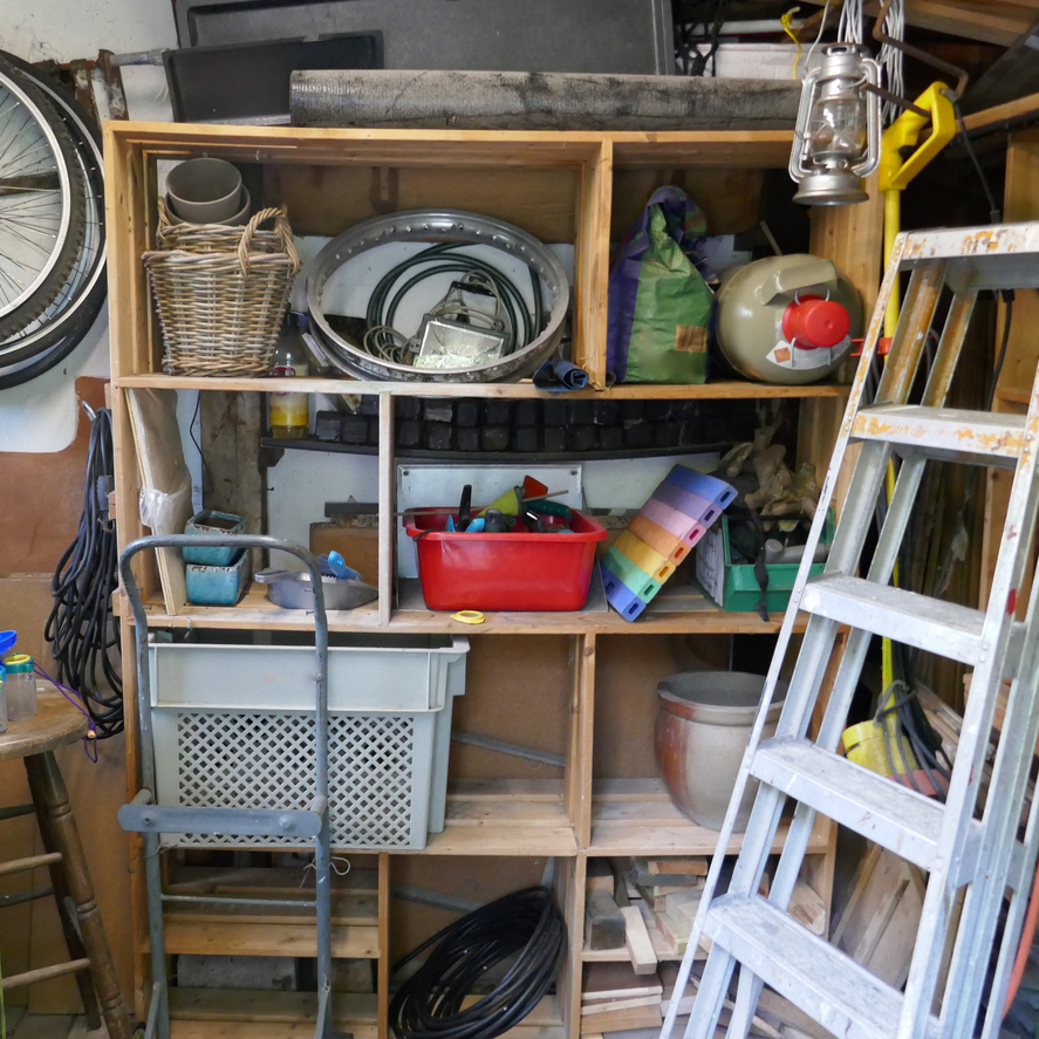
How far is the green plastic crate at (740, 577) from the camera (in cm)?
210.5
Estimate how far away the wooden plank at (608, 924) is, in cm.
222.5
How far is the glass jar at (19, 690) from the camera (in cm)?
187.5
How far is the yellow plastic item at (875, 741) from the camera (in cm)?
172.0
